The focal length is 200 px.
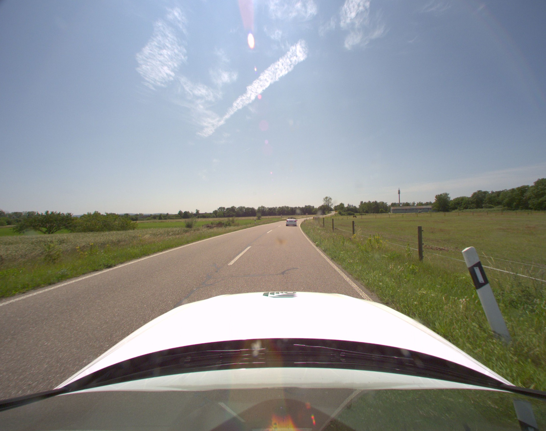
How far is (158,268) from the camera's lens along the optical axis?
236 inches

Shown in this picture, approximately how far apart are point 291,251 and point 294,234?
297 inches

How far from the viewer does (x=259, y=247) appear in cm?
981

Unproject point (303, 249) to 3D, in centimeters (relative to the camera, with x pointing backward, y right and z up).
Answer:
(-910, 121, -156)

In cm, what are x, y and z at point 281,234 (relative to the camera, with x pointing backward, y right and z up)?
(-1667, 38, -163)

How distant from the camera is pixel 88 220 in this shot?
106ft

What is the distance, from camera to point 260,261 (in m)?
6.85

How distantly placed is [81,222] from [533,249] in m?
50.2

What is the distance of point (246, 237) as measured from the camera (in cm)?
1434

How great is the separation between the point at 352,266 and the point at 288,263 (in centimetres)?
199

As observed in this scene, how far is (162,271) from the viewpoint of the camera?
5.66 meters

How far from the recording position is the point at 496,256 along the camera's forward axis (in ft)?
33.7

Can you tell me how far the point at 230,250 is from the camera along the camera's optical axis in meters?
8.93

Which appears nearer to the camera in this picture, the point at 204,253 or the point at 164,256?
the point at 164,256

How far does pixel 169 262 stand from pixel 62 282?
2.47m

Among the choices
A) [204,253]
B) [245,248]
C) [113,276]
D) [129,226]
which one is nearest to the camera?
[113,276]

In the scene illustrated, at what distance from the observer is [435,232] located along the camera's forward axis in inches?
861

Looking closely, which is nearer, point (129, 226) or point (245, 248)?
point (245, 248)

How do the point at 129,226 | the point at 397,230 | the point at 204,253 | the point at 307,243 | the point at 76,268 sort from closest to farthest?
the point at 76,268, the point at 204,253, the point at 307,243, the point at 397,230, the point at 129,226

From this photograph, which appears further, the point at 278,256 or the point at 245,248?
the point at 245,248

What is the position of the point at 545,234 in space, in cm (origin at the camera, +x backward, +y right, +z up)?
(-1949, 2567, -190)

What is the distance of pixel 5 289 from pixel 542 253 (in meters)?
20.8

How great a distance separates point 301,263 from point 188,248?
561 centimetres
